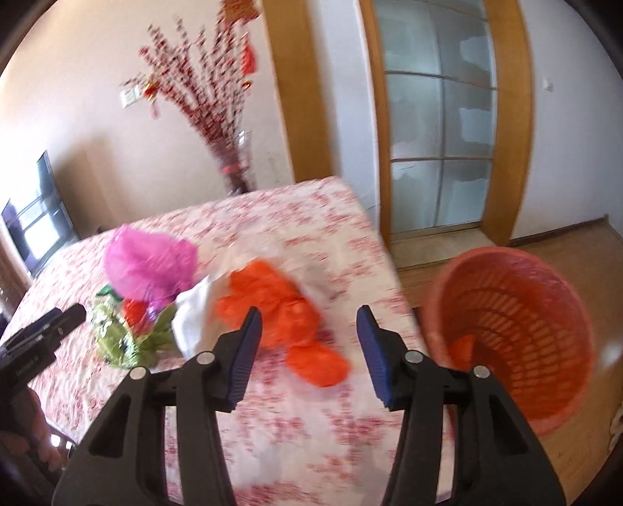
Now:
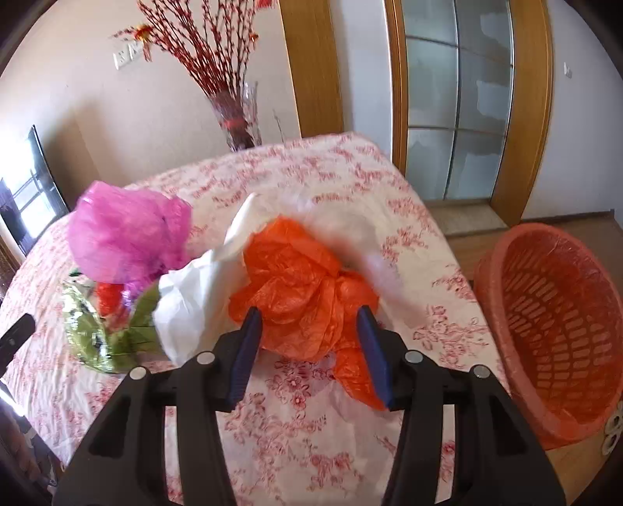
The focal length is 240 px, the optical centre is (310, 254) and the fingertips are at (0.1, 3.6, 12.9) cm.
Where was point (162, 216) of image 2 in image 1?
[176, 254]
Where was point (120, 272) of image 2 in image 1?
[146, 293]
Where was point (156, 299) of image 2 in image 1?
[174, 312]
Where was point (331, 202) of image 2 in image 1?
[304, 243]
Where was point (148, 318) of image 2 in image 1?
[168, 325]
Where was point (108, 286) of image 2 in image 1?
[135, 304]
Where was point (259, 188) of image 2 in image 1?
[250, 231]
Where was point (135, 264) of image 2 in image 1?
[158, 288]
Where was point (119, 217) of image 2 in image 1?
[144, 254]
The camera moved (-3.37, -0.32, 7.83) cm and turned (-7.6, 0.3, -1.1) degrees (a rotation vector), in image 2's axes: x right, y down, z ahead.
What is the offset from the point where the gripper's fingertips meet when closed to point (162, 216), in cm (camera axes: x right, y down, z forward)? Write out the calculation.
Match in image 1: (176, 254)
Lens distortion: too large to triangulate
Estimated depth: about 19.6 cm
Right of the camera: about -14.1 cm
Down from the camera: about -3.6 cm
From the fingertips = (right, down, depth) - fingertips = (-14.1, -3.6, 19.6) - (0.1, 3.6, 12.9) = (-14.2, -7.2, 6.7) cm
Between the fingers? no
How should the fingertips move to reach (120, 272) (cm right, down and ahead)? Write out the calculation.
Match in image 1: (146, 293)
Lens distortion: too large to triangulate
Estimated depth: about 15.0 cm
Right of the camera: about -15.6 cm
Down from the camera: about 1.5 cm
From the fingertips = (right, down, depth) - fingertips = (-15.6, 1.5, 15.0) - (0.1, 3.6, 12.9) = (-15.7, -2.1, 2.1) cm
Between the fingers? no
